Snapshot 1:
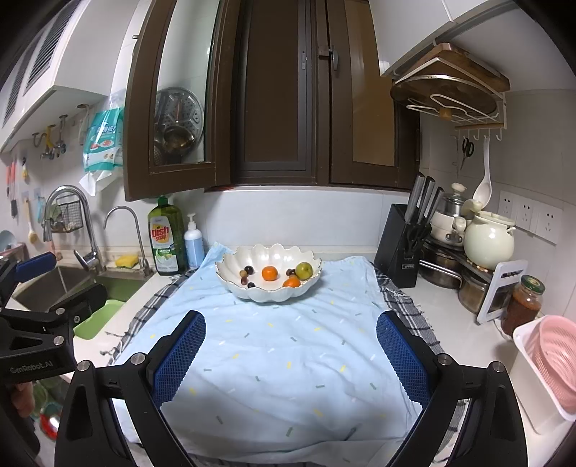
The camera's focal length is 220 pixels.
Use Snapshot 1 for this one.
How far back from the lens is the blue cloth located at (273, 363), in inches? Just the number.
13.6
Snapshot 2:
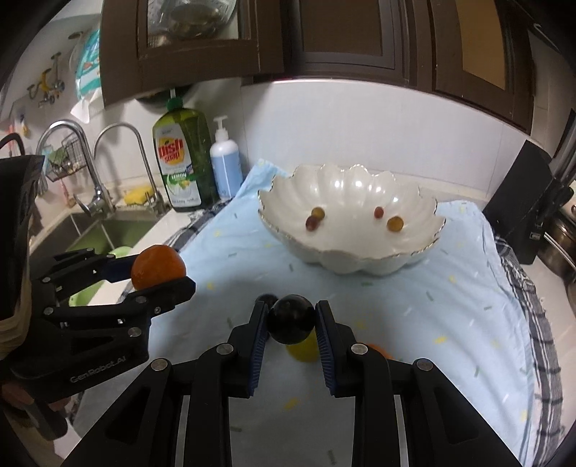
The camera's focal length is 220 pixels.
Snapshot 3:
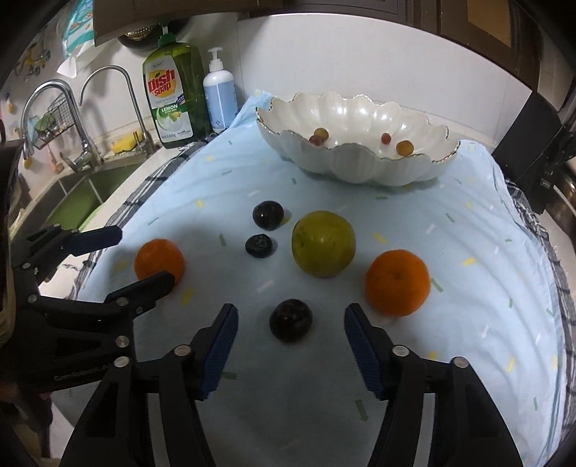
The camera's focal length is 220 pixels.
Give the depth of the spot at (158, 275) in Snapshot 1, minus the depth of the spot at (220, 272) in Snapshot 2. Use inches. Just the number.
13.4
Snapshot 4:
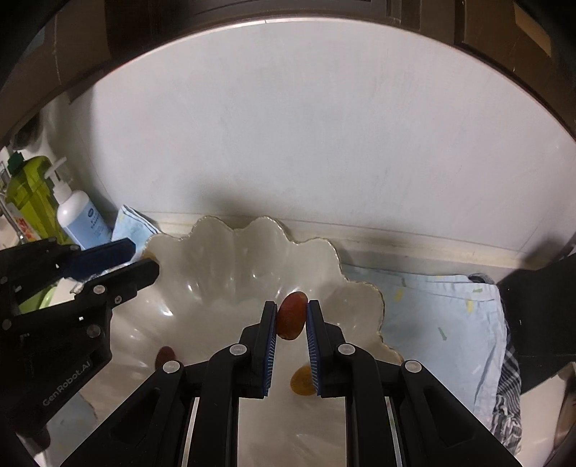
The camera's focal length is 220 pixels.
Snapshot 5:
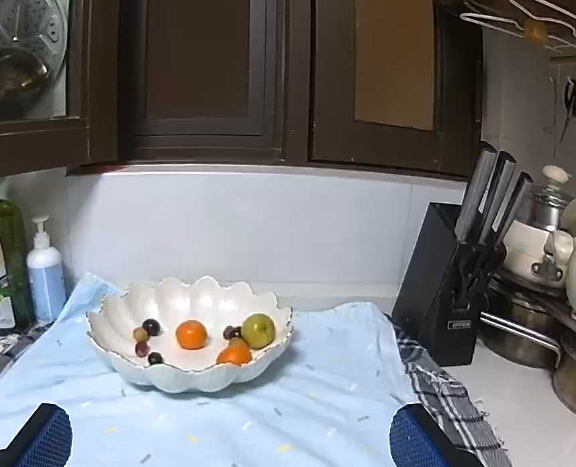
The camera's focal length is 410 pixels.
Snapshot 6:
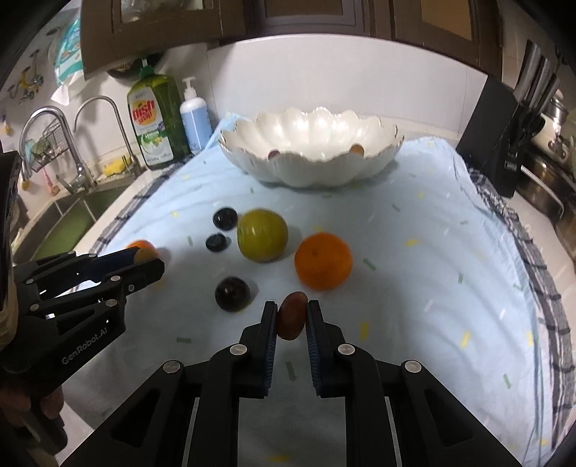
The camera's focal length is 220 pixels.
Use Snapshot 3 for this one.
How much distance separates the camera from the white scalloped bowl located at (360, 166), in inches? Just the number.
7.4
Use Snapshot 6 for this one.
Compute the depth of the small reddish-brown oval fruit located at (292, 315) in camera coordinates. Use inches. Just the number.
4.5
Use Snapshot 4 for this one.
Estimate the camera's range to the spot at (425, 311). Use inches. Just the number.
8.0
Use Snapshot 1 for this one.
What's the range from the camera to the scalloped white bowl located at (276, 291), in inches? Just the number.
18.4
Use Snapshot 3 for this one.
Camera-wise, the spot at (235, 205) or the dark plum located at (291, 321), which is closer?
dark plum located at (291, 321)
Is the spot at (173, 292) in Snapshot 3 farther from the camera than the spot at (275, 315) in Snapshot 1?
Nope.
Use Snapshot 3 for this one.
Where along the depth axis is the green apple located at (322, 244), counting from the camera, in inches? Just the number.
5.7
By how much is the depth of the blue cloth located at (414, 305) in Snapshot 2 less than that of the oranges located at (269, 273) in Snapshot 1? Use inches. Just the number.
14.7
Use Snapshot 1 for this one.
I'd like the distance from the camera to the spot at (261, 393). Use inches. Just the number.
11.1
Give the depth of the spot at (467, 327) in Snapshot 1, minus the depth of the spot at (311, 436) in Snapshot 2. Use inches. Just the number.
9.8
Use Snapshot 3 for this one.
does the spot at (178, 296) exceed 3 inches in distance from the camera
Yep.
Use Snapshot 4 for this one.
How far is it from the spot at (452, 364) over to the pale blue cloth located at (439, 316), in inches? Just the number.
2.3
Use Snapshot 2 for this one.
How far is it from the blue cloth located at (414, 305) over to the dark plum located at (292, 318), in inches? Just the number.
7.9
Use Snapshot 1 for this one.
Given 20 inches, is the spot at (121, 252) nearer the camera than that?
Nope.
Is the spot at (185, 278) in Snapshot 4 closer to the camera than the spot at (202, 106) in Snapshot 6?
Yep.
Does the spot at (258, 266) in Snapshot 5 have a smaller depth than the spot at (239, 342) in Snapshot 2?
Nope.
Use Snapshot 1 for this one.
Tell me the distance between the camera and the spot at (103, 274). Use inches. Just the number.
25.2
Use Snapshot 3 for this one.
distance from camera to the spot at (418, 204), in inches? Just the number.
8.7
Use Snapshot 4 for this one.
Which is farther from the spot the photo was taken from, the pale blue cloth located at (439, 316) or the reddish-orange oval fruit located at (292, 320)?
pale blue cloth
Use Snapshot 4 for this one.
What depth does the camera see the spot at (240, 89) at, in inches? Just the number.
5.0
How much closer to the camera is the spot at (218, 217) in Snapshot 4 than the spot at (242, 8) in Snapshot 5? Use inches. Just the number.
19.3
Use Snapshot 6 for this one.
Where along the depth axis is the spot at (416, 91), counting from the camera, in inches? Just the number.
13.3
